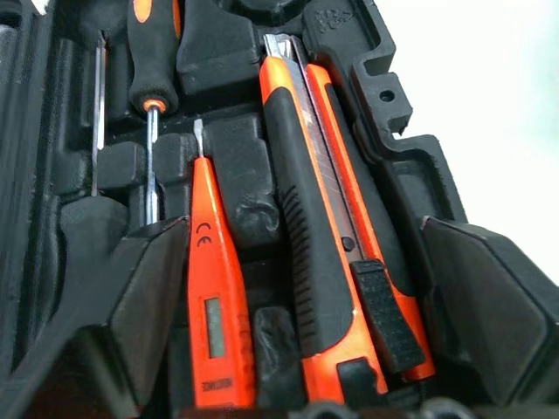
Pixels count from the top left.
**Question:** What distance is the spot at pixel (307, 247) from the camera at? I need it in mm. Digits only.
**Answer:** 99

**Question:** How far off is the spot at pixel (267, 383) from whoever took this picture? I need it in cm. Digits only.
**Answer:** 9.4

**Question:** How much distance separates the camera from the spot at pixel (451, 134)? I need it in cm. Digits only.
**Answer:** 13.5

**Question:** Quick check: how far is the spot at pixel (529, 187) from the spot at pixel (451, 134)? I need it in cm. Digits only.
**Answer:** 3.4

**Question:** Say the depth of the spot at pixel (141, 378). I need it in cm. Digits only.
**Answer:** 6.9

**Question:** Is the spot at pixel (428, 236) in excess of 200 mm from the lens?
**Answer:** nope

